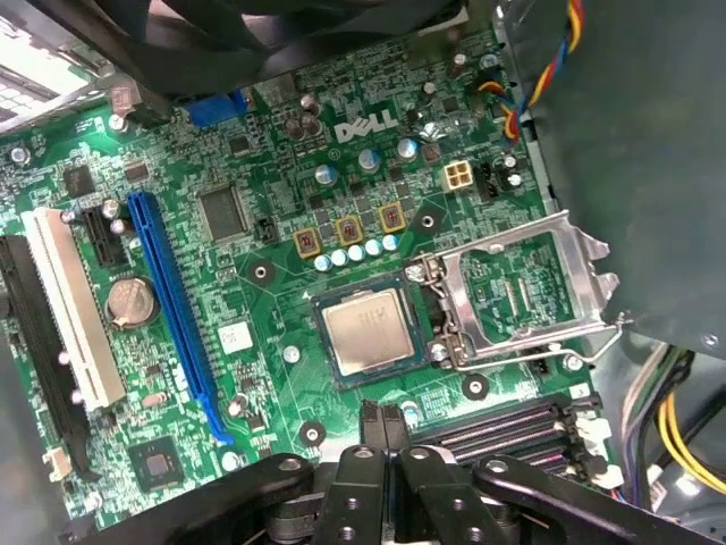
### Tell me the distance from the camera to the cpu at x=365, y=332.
approximately 0.191 metres

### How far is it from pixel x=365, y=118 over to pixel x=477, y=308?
approximately 0.094 metres

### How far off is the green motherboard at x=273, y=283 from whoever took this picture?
approximately 0.196 metres

